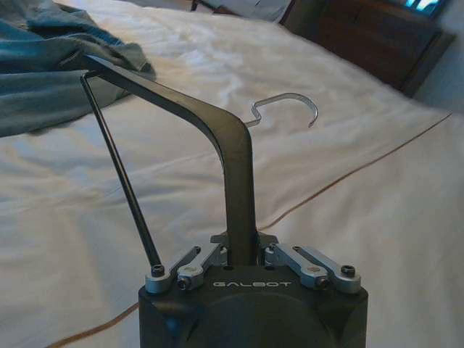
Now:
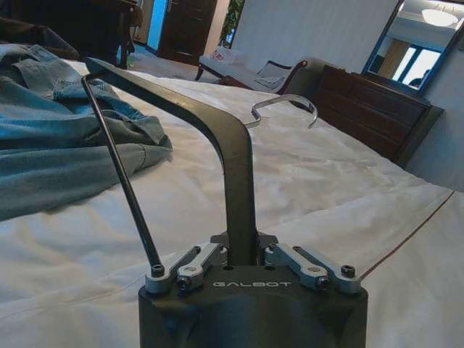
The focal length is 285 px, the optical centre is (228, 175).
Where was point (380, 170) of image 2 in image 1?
[377, 98]
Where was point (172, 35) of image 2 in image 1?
out of view
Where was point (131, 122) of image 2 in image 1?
[109, 47]
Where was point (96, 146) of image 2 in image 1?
[73, 70]
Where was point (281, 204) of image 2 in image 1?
[267, 126]
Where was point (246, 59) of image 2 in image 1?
out of view
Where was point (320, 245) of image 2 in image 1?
[299, 156]
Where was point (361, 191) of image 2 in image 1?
[353, 115]
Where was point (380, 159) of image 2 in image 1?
[379, 87]
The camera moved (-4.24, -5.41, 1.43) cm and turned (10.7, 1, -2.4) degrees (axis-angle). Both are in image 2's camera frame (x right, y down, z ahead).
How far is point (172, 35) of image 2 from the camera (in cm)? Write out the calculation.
Match in image 1: out of view, so can't triangulate
Depth by eye ~ 493.8 cm
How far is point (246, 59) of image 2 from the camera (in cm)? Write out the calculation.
Match in image 1: out of view, so can't triangulate
Depth by eye ~ 452.5 cm
